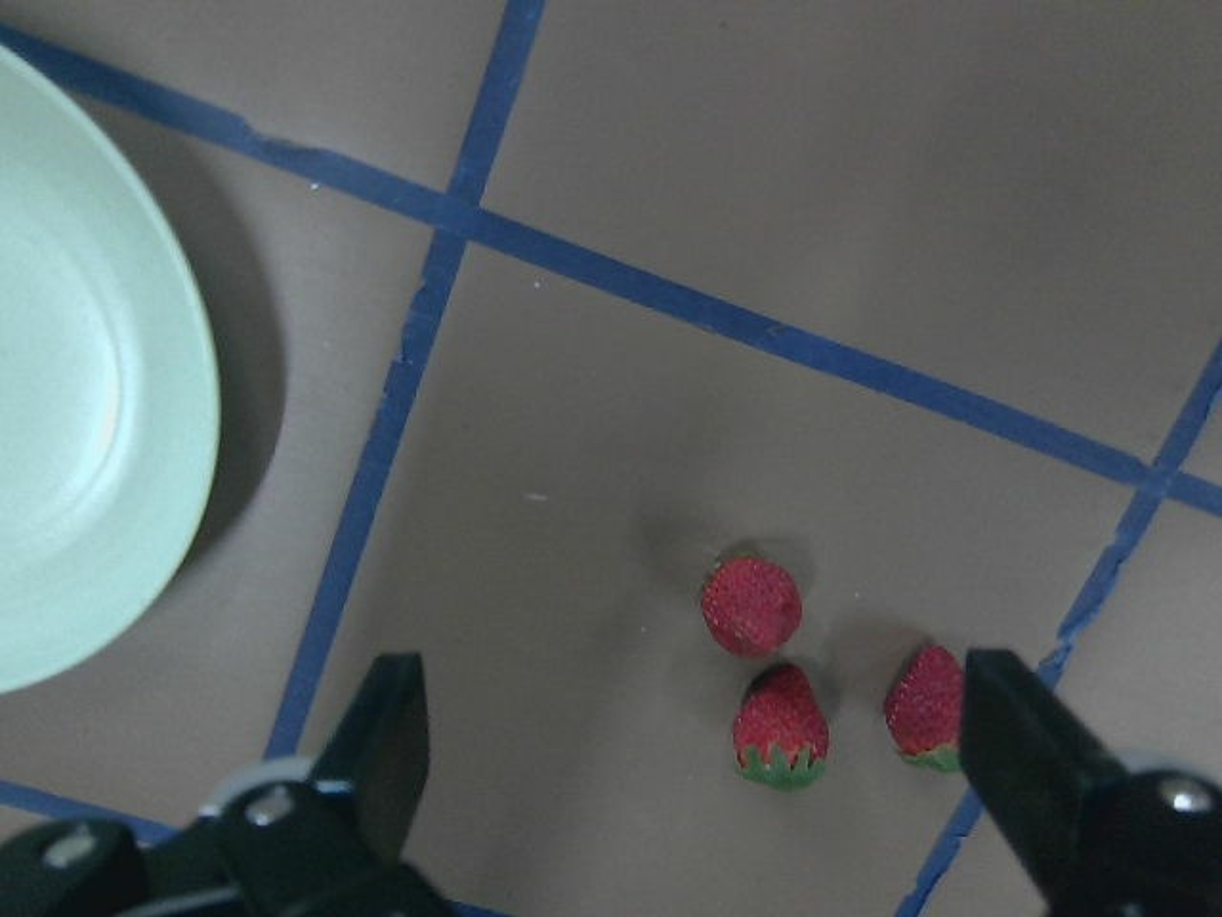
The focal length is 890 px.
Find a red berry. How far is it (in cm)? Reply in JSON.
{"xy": [749, 600], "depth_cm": 26.8}
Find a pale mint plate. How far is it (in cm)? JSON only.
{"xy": [107, 363], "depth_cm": 26.0}
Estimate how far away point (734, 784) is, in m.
0.32
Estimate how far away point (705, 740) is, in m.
0.31
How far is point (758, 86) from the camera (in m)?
0.25
